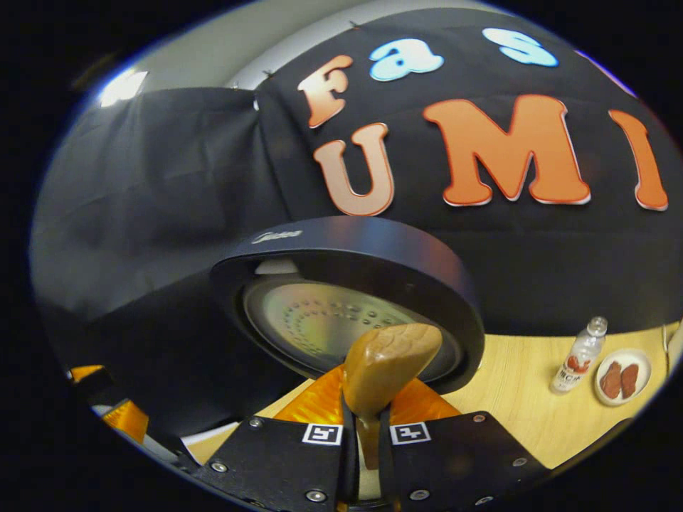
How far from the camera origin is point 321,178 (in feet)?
2.292

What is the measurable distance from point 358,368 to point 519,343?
58.8cm

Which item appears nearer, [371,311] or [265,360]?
[371,311]

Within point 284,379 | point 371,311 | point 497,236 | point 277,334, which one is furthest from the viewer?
point 284,379

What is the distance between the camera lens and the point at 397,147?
0.517 m

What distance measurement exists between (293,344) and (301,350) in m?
0.011

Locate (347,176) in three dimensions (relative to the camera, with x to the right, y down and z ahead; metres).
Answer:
(0.014, -0.266, 0.630)

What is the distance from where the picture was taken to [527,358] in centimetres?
34.2

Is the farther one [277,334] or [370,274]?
[277,334]

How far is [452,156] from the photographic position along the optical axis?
437mm

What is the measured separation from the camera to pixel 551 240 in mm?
343

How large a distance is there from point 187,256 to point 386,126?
86.4 cm

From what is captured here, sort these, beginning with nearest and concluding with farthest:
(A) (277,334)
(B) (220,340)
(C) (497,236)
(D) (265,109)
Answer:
(A) (277,334)
(C) (497,236)
(D) (265,109)
(B) (220,340)

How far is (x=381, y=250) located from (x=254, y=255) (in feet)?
0.222

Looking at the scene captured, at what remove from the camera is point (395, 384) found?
0.075 m

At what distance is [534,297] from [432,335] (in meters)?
0.562

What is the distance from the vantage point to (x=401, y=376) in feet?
0.243

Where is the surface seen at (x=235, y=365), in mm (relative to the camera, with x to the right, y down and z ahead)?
(-491, 545, 829)

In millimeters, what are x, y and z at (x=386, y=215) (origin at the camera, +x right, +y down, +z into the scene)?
(123, -126, 607)

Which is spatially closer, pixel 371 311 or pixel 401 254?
pixel 401 254

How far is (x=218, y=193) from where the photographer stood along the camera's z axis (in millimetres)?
822

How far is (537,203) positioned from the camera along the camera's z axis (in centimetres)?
34.4

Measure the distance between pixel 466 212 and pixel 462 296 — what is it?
19.26 inches
